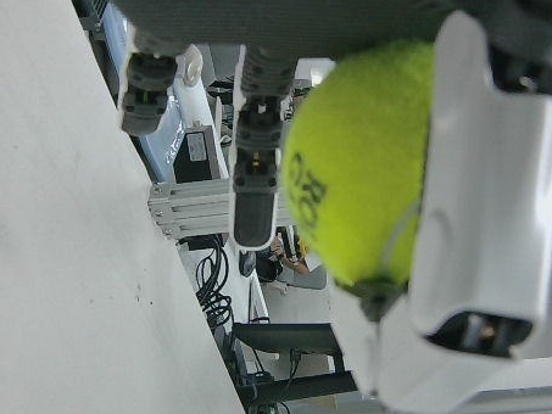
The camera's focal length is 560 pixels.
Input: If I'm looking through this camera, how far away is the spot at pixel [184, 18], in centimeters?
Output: That's 9.8 centimeters.
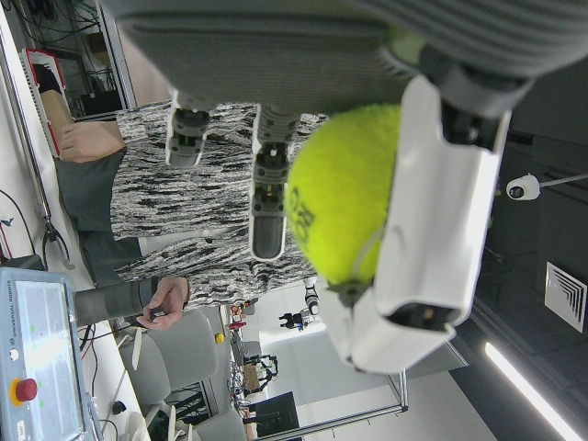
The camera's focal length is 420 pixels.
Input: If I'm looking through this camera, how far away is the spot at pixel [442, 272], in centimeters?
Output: That's 7.4 centimeters.
